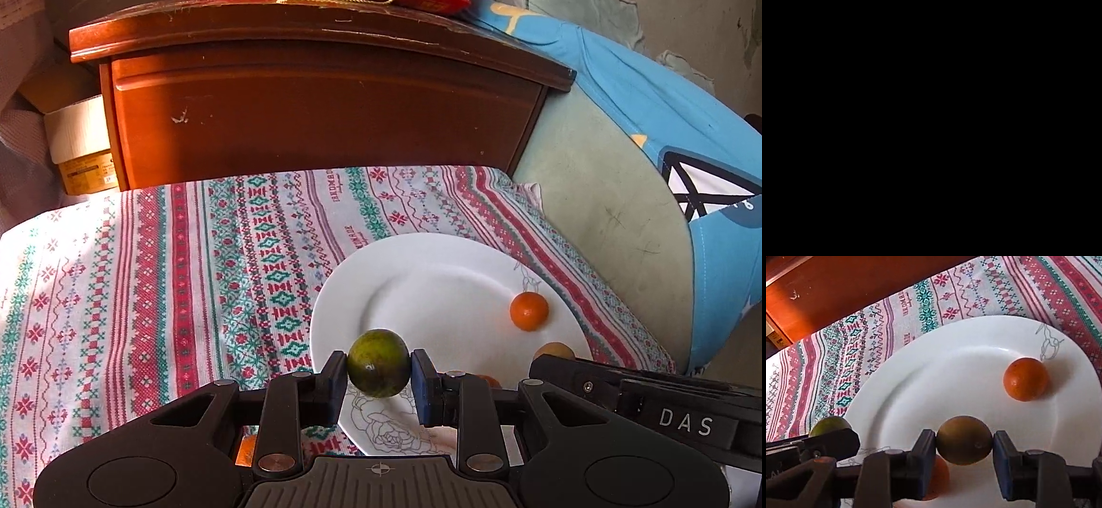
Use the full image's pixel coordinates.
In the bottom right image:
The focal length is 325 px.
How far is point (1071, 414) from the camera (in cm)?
18.6
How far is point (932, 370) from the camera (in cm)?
27.0
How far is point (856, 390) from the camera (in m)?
0.289
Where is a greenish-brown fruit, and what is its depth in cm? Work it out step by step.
Position in the image: (964, 439)
Opposite edges: (964, 416), (964, 465)
Span in the image = 465 - 416 = 49 px
Real span ≈ 2.2 cm
Distance from the camera = focal length · real span / span in the image = 325 · 2.2 / 49 = 14.6 cm
